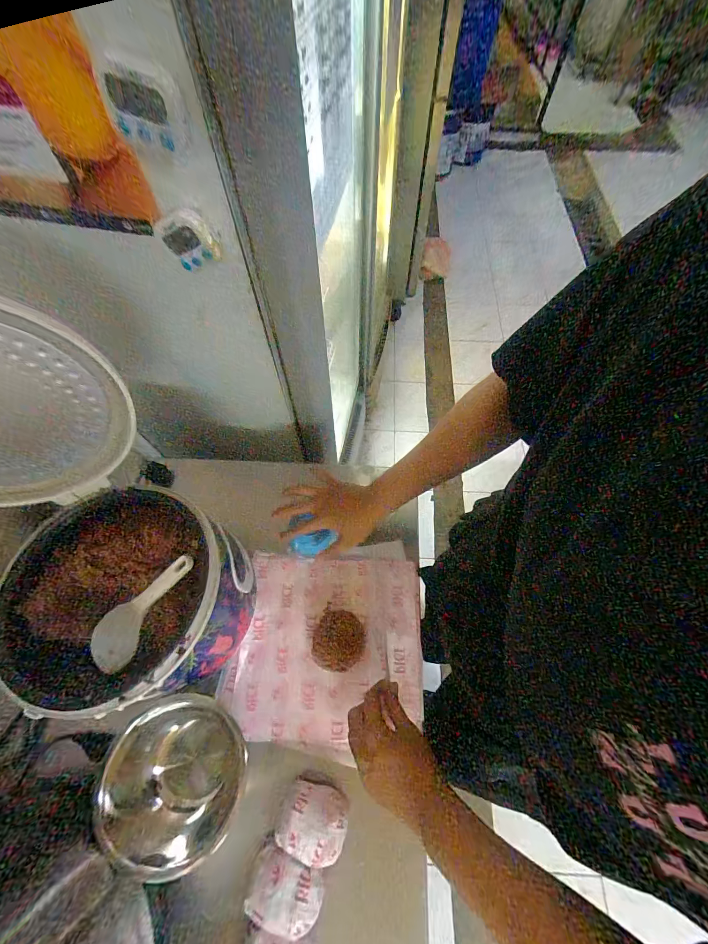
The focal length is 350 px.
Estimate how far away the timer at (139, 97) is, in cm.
28.7
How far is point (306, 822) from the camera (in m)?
0.413
